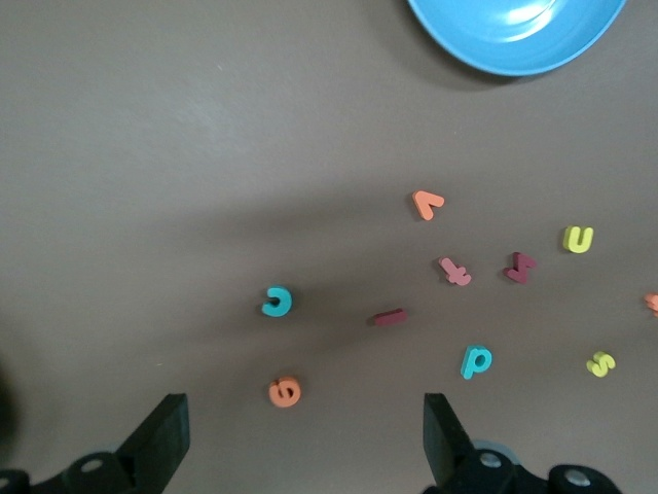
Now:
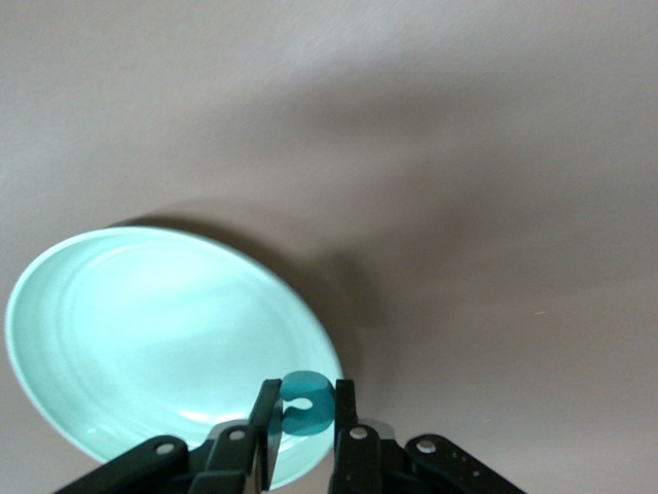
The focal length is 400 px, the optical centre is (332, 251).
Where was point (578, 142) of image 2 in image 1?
[160, 259]
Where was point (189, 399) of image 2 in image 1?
out of view
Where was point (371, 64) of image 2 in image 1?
[27, 204]
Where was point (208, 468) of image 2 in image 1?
on the gripper
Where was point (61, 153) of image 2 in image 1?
out of view
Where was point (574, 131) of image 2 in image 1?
[157, 252]
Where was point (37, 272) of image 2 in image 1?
out of view
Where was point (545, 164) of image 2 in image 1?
[143, 270]
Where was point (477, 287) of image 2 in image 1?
[113, 347]
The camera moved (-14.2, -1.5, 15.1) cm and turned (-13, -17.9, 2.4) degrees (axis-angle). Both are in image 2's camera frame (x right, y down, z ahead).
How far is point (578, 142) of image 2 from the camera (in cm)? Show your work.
Same point in image 1: (160, 259)
Lens distortion: small
Without the rotation = (160, 259) rotated by (13, 17.9, -2.4) degrees = (292, 174)
Parallax in x = 292 - 578 = -286 px
Pixels from centre = 292 - 332 = -40 px
Depth = (focal length * move right - pixels from centre * move ahead) / parallax = (400 * (-14.2) - (-40) * 15.1) / (-286) = (-5680 - (-604)) / (-286) = -5076 / (-286) = 17.7 cm
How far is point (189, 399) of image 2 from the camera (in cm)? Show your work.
Same point in image 1: out of view, so can't triangulate
Depth by eye: about 25.9 cm
